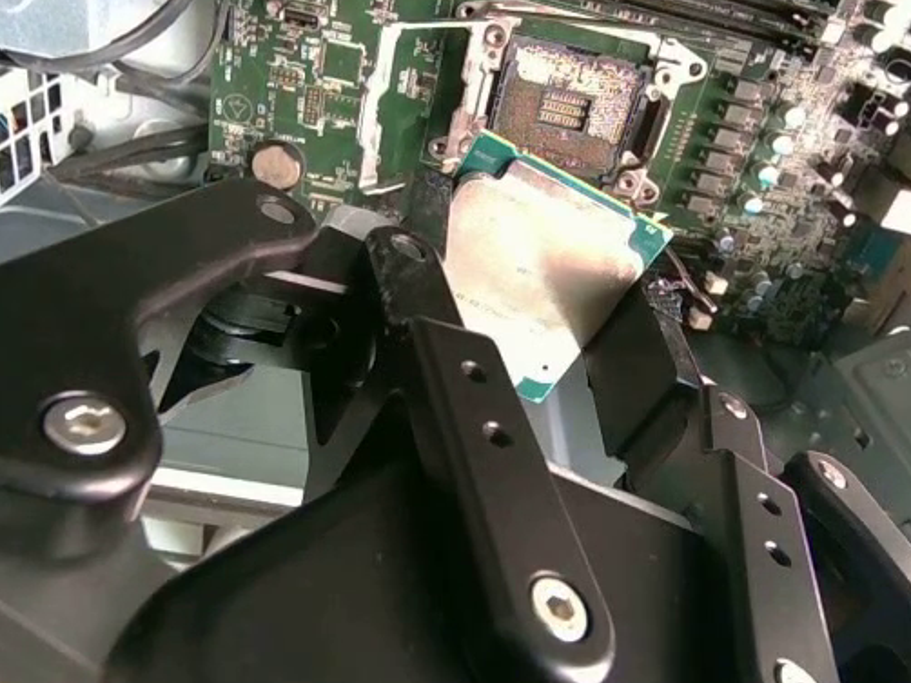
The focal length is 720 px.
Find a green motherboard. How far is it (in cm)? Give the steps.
Location: (706, 39)
Endpoints: (215, 106), (908, 106)
Span in the image = 908 - 215 = 693 px
True span ~ 28.3 cm
Distance = focal length * true span / span in the image = 720 * 28.3 / 693 = 29.4 cm
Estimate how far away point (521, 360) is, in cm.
15.7
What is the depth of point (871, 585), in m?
0.096
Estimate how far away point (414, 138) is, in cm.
30.4
